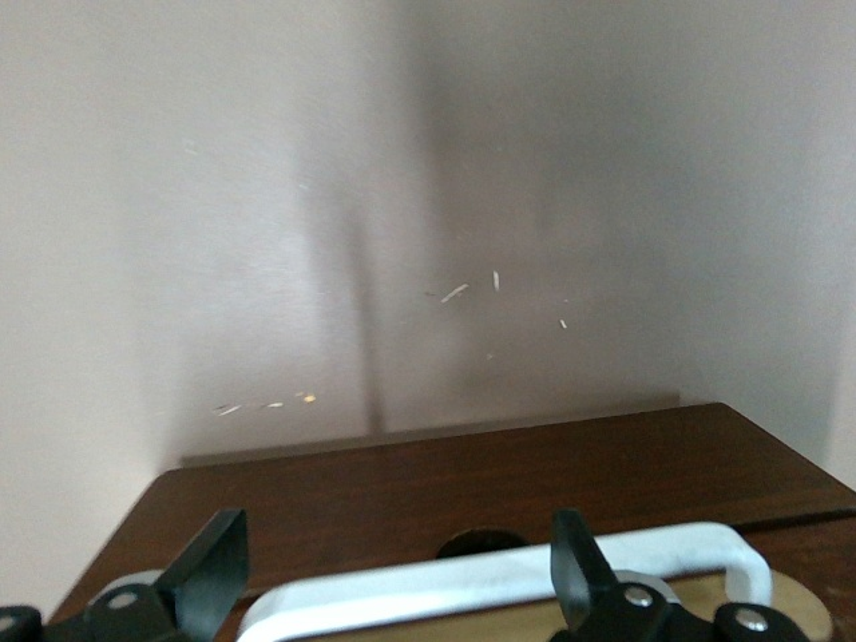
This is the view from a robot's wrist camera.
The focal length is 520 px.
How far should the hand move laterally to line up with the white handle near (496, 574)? Right 1.2 in
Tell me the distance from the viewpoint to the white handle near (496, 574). 6.3 in
